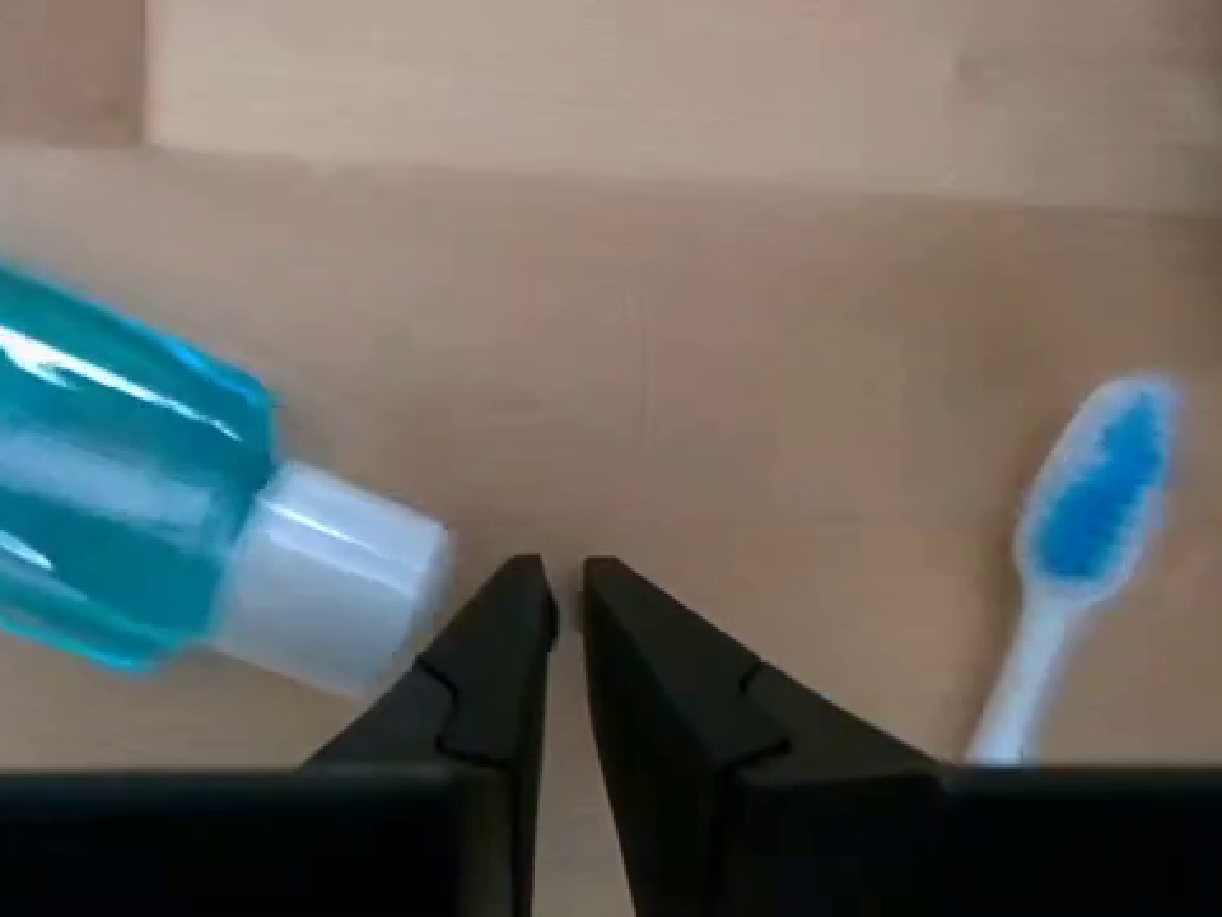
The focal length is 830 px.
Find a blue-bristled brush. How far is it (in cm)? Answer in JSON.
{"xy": [1067, 561], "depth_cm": 11.2}
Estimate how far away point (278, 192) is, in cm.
10.5
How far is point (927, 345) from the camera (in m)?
0.11
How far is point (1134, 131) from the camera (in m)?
0.12
